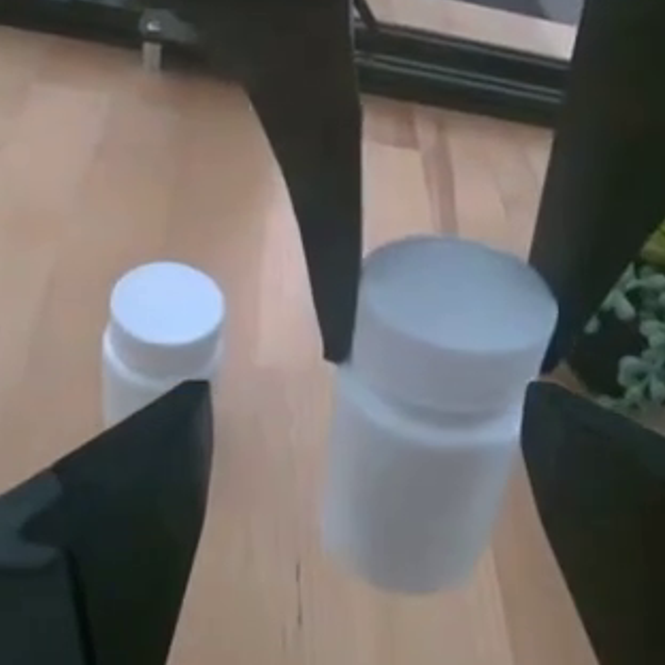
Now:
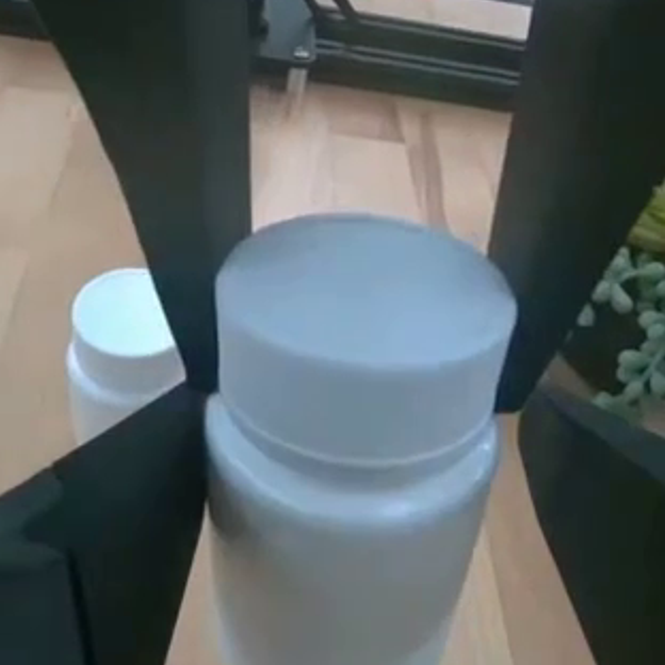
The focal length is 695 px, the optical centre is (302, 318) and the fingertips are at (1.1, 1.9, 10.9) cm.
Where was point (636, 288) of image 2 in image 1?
[638, 298]
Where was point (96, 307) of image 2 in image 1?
[134, 297]
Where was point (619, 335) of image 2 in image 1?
[621, 342]
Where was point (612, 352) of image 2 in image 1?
[614, 358]
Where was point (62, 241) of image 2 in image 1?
[91, 232]
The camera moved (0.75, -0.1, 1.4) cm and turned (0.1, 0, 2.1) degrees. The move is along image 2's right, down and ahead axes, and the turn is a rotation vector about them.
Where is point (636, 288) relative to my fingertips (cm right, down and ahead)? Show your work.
Match in image 1: (638, 298)
Lens distortion: small
Without the rotation = (638, 298) rotated by (-0.1, 0, -2.1) degrees = (637, 287)
Parallax in x = 637 - 636 = 1 px, too small to triangulate
Depth by eye ≈ 26.2 cm
Right of the camera = (x - centre x) * depth / focal length = (636 - 302) * 26.2 / 695 = 12.6 cm
Down from the camera = (y - centre y) * depth / focal length = (288 - 318) * 26.2 / 695 = -1.1 cm
From the fingertips = (right, down, depth) - fingertips = (12.6, -1.1, 26.2) - (1.1, 1.9, 10.9) = (11.5, -3.0, 15.3) cm
Between the fingers? no
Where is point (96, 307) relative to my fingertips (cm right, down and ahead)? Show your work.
Match in image 1: (134, 297)
Lens distortion: small
Without the rotation = (134, 297) rotated by (-0.1, 0, -2.1) degrees = (133, 304)
Parallax in x = 133 - 96 = 37 px
Pixels from centre = 133 - 302 = -169 px
Depth = (focal length * move right - pixels from centre * move ahead) / parallax = (695 * 0.75 - (-169) * 1.4) / 37 = (521.25 - (-236.6)) / 37 = 757.85 / 37 = 20.5 cm
Right of the camera = (x - centre x) * depth / focal length = (96 - 302) * 20.5 / 695 = -6.1 cm
Down from the camera = (y - centre y) * depth / focal length = (307 - 318) * 20.5 / 695 = -0.3 cm
From the fingertips = (right, down, depth) - fingertips = (-6.1, -0.3, 20.5) - (1.1, 1.9, 10.9) = (-7.2, -2.2, 9.6) cm
Between the fingers? no
